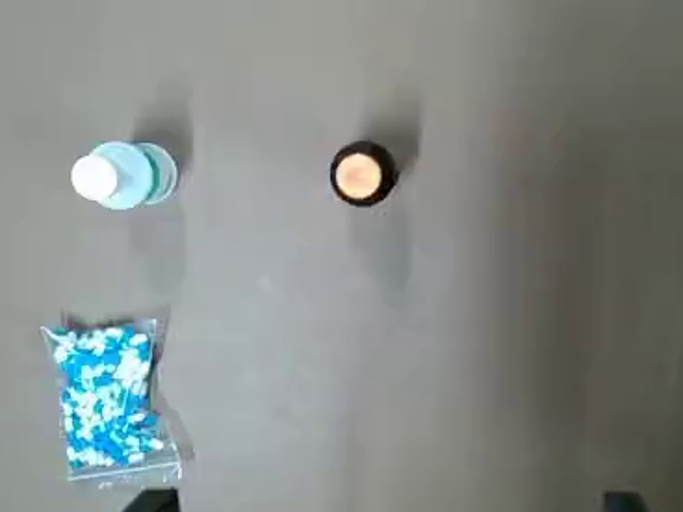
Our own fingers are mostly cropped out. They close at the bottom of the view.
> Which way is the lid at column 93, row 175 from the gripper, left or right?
Left.
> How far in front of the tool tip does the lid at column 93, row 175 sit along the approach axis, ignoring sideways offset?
12.1 inches.
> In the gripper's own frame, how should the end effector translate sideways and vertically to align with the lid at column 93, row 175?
Left by 8.4 inches and up by 2.8 inches.
